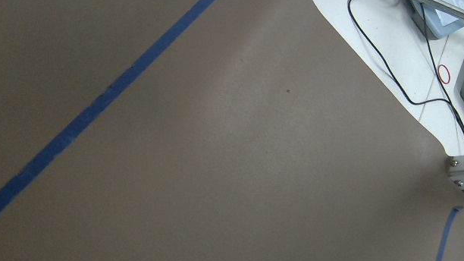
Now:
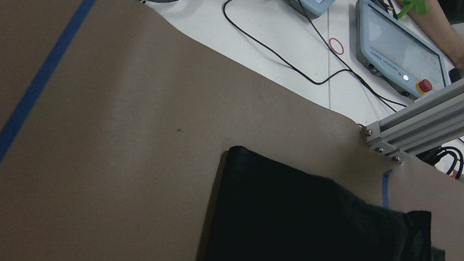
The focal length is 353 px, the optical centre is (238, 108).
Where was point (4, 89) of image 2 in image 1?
[172, 5]
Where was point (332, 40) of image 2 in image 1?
[441, 67]
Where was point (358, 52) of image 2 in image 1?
[463, 88]
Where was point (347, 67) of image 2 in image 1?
[447, 98]
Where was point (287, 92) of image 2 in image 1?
[390, 96]
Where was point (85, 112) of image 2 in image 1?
[223, 47]
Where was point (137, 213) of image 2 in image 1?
[238, 144]
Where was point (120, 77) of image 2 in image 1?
[257, 29]
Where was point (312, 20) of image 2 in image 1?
[429, 41]
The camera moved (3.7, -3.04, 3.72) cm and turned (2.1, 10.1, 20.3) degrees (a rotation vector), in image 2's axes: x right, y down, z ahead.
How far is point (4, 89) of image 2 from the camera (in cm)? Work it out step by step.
Match in image 1: (172, 5)
Lens distortion: small
Corrected for the turn = (172, 5) rotated by (-2.1, -10.1, -20.3) degrees = (75, 55)
Shift in x = 75 - 4 = 71 px
Pixels from centre = 75 - 238 = -163 px
Depth = (focal length * move right - pixels from centre * move ahead) / shift = (353 * 3.7 - (-163) * 3.72) / 71 = (1306.1 - (-606.36)) / 71 = 1912.46 / 71 = 26.9 cm
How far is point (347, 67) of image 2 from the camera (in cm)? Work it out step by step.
Match in image 1: (447, 98)
Lens distortion: small
Corrected for the turn = (447, 98) rotated by (-2.1, -10.1, -20.3) degrees = (358, 55)
Shift in y = 55 - 67 = -12 px
Pixels from centre = 55 - 108 = -53 px
Depth = (focal length * move down - pixels from centre * move ahead) / shift = (353 * (-3.04) - (-53) * 3.72) / (-12) = (-1073.12 - (-197.16)) / (-12) = -875.96 / (-12) = 73.0 cm
